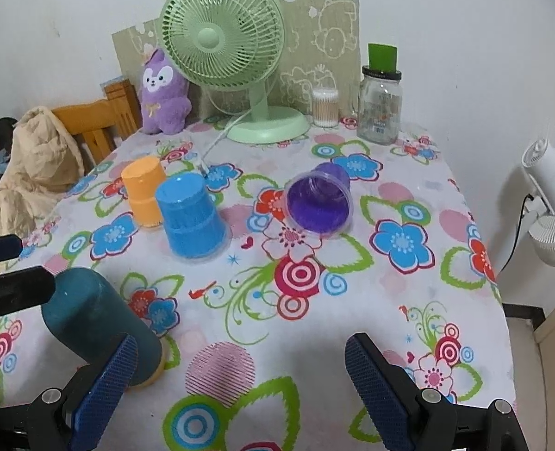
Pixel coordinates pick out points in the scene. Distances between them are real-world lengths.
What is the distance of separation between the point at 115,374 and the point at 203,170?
39.1cm

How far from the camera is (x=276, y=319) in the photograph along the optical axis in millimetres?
245

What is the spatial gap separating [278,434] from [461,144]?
0.711m

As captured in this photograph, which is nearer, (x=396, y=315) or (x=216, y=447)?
(x=216, y=447)

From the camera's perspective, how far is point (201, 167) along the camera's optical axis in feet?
1.418

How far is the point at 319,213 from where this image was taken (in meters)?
0.333

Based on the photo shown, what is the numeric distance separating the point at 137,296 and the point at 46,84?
2.907 feet

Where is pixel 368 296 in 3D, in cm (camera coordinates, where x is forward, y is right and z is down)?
(25.8, 8.8, 6.5)

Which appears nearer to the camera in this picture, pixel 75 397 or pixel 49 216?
pixel 75 397

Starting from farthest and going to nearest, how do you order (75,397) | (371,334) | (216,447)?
1. (371,334)
2. (216,447)
3. (75,397)

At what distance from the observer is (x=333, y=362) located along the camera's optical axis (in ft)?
0.692

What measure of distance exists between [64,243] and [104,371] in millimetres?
381

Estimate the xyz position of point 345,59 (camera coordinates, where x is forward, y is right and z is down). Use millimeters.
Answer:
(530, 155, -359)

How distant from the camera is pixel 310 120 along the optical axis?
1.948 ft

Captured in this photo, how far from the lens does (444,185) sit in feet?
1.305

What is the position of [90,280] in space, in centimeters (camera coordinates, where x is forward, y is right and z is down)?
(14.7, -11.6, 3.2)

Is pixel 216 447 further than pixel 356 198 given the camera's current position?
No

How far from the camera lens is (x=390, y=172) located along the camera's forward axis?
422mm

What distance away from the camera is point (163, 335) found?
0.765 feet

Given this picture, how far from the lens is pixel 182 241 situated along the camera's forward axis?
0.932ft

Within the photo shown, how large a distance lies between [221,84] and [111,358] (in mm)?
464

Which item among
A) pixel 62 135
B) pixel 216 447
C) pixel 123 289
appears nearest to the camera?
pixel 216 447

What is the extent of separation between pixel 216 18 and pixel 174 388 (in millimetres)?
469
